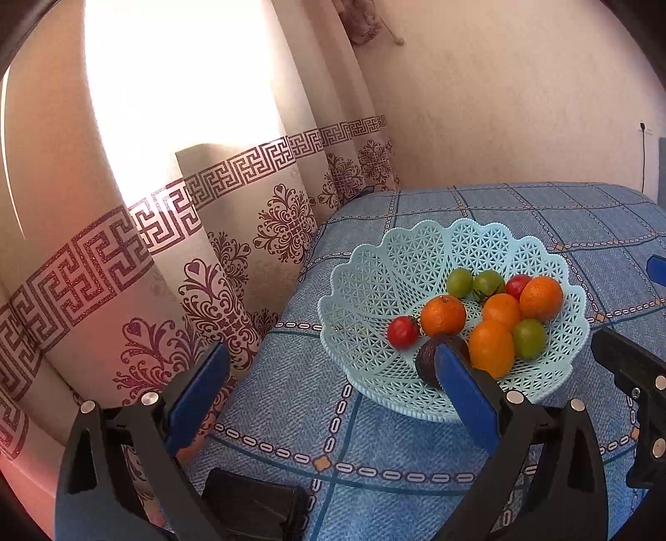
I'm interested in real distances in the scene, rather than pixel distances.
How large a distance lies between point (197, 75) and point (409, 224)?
1.332 feet

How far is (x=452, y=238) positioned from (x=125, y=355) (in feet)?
1.032

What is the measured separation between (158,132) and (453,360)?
0.266 meters

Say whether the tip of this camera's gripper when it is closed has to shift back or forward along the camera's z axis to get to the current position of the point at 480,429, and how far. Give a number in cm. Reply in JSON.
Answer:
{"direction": "back", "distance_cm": 6.9}

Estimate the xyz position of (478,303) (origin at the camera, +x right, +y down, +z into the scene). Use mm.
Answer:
(137, 28, 208)

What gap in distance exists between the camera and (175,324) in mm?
161

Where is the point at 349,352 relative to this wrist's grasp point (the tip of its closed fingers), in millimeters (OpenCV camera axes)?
(14, 23, 47)

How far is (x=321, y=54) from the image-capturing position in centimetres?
45.1

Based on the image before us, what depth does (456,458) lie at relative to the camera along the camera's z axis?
0.379 feet

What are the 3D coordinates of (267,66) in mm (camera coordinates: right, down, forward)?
(-120, -391, 358)

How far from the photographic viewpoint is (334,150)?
577mm

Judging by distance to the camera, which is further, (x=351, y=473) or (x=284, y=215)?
(x=284, y=215)

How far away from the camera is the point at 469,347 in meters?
0.155

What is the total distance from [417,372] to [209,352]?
137 millimetres

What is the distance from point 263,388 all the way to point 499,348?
0.618ft

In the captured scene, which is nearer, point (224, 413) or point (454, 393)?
point (454, 393)

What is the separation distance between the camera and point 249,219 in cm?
37.9

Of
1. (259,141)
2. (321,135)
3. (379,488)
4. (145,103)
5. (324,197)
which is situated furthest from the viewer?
(321,135)

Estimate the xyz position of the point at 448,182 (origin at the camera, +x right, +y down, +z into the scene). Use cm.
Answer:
(53.7, -41.0, 102.2)

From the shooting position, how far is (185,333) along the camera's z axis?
169 millimetres

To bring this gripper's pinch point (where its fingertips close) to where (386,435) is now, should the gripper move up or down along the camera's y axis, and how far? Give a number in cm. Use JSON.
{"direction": "down", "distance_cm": 7.5}

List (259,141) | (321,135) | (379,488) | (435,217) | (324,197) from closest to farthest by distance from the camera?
(379,488) → (259,141) → (435,217) → (324,197) → (321,135)

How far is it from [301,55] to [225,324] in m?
0.564

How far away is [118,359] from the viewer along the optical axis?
0.128m

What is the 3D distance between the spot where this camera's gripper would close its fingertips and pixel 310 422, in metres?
0.087

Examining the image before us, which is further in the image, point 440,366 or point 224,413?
point 224,413

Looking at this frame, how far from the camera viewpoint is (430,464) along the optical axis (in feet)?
0.390
